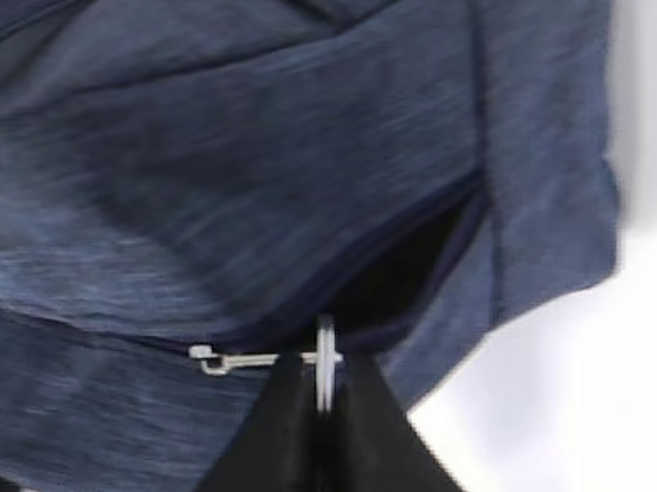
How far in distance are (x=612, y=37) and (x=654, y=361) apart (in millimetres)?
114

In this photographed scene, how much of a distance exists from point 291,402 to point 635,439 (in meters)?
0.24

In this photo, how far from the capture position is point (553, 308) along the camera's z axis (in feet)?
1.01

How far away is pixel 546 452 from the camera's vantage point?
1.105 ft

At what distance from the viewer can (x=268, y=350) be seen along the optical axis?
0.14m

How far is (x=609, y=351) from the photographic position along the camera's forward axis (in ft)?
0.98

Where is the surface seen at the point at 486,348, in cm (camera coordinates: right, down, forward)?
(6.5, 4.2, 33.8)

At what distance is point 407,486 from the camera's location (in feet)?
0.27

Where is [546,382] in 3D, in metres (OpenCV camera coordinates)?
(0.085, 0.053, 0.323)

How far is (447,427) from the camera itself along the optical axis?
1.222ft

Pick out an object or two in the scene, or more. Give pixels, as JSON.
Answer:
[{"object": "ring", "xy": [326, 361]}]

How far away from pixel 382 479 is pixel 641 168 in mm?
205

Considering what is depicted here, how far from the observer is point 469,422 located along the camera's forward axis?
1.184ft

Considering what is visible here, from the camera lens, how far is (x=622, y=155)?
26.3 cm
